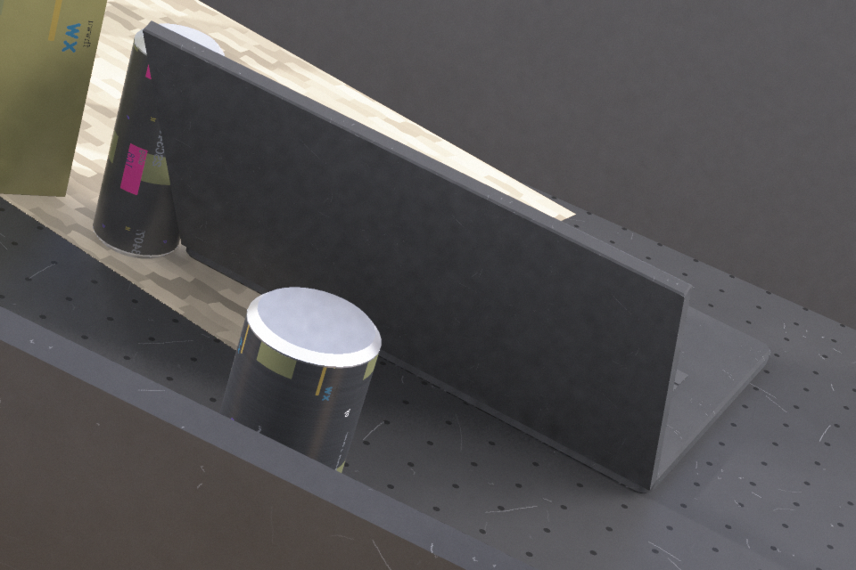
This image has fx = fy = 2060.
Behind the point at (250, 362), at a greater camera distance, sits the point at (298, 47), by 91.5 cm.
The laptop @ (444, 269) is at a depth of 109.5 cm.
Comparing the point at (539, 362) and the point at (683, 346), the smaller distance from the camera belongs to the point at (539, 362).
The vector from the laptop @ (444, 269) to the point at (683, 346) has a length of 25.9 cm.
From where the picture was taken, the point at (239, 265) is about 122.5 cm away.
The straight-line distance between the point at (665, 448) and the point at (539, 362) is 11.8 cm.
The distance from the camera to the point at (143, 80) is 117.6 cm.
